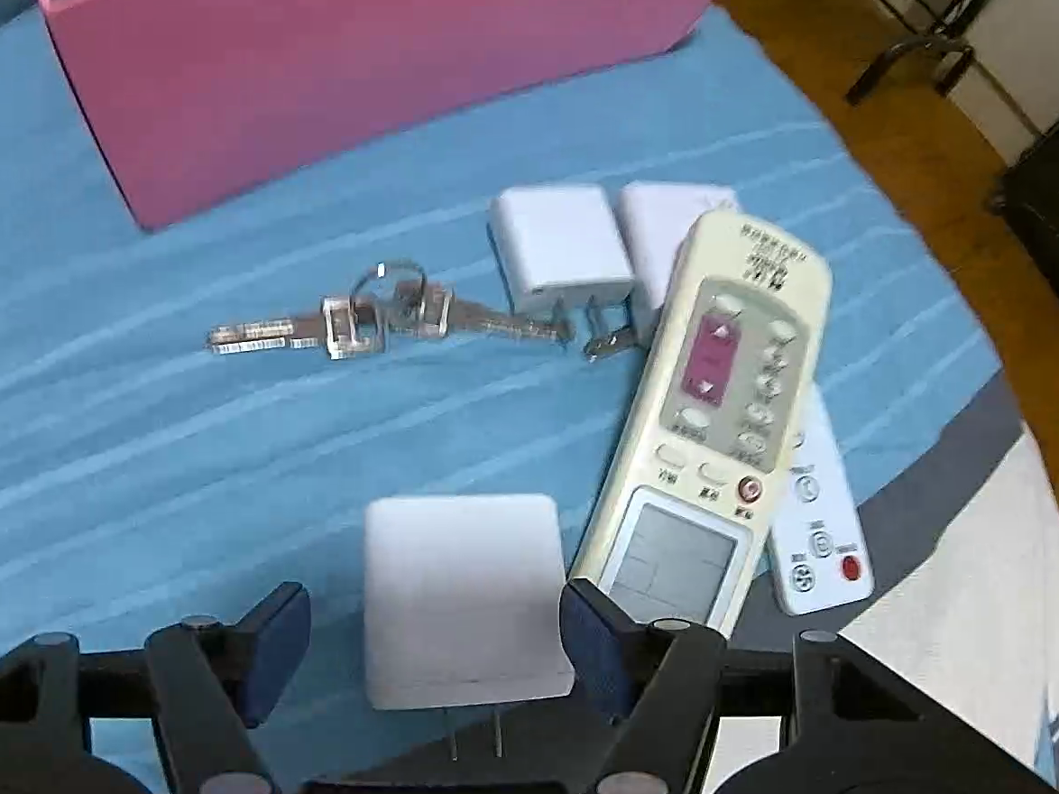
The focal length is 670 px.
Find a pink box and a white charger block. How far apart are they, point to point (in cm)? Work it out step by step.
Pink box: pixel (269, 49), depth ≈ 18.5 cm
White charger block: pixel (465, 574), depth ≈ 17.8 cm
Difference across the image ≈ 17.4 cm
Depth difference = 18.5 − 17.8 = 0.7 cm
Straight-line distance = √(difference across the image² + depth difference²) = √(17.4² + 0.7²) = 17.4 cm
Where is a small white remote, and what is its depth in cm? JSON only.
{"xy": [814, 545], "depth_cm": 20.9}
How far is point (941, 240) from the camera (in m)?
0.864
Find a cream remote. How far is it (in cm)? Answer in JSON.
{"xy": [695, 484], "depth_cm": 19.4}
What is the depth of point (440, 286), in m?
0.234
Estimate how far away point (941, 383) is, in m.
0.253
